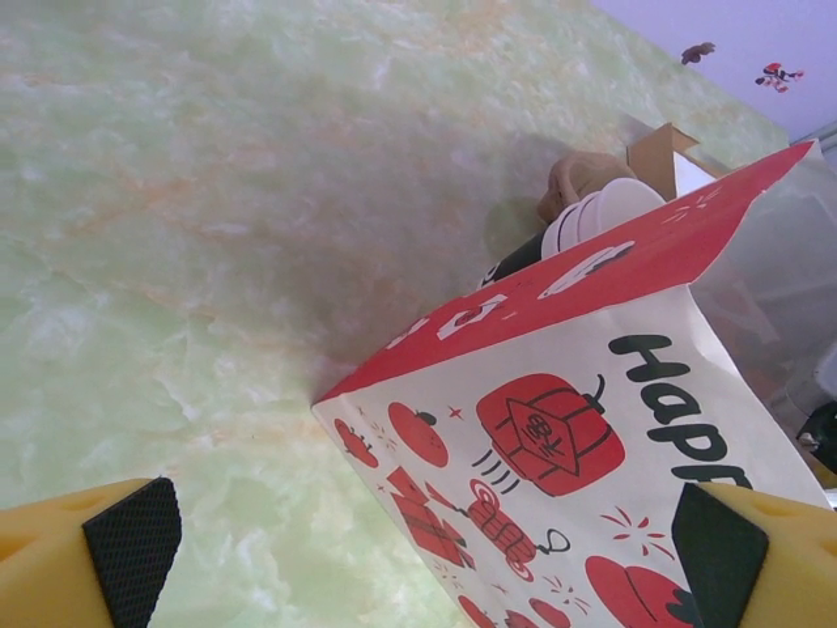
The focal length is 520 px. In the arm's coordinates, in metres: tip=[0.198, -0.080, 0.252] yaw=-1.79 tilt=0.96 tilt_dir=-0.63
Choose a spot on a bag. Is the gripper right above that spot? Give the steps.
Bag: at (530, 431)
Where the gripper would land: (218, 486)
Gap right in the image: about 0.080 m
Gap up in the image: about 0.020 m
Image right, in the arm's axes = (cos(yaw), sin(yaw)) = (cos(-1.79), sin(-1.79)) = (-0.217, -0.976)
Image up, in the arm's axes = (-sin(yaw), cos(yaw)) = (0.976, -0.217)
Move = gap right * image right + gap up * image up = 0.080 * (-0.217, -0.976) + 0.020 * (0.976, -0.217) = (0.002, -0.082) m
Target = tip + move = (0.198, -0.080) + (0.002, -0.082) = (0.200, -0.162) m
Length of the move = sqrt(0.002^2 + (-0.082)^2) = 0.082 m
Lined up (within 0.02 m)? 0.082 >= 0.02, so no
